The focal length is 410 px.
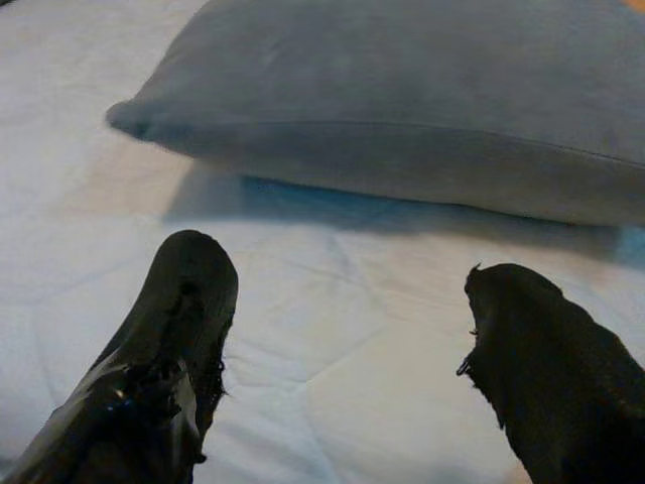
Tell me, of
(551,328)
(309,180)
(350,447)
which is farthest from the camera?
(309,180)

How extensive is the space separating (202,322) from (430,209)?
291mm

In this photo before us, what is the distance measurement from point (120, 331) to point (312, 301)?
0.22 metres

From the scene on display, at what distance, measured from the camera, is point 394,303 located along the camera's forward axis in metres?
0.28

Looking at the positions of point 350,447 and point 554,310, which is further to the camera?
point 350,447

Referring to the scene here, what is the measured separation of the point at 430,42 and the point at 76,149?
1.128 feet

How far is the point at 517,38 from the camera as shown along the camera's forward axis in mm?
246

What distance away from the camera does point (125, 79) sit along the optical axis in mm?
507

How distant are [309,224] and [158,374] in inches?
10.48

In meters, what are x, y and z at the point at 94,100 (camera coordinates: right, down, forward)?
(-0.262, -0.158, 0.468)

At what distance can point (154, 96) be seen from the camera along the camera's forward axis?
264 mm

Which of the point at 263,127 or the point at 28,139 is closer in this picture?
the point at 263,127

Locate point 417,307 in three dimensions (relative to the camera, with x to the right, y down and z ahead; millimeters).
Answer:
(65, 47, 282)

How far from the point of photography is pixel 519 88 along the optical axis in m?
0.24

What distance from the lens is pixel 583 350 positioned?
6.7cm

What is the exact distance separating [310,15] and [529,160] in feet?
0.54

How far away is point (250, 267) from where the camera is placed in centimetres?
29.8

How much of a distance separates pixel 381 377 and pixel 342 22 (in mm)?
222

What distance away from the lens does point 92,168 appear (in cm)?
37.9

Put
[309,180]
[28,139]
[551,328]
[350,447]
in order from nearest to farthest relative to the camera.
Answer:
[551,328] < [350,447] < [309,180] < [28,139]

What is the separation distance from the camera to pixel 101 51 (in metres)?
0.56

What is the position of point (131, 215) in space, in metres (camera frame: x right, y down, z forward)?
(-0.157, -0.019, 0.337)
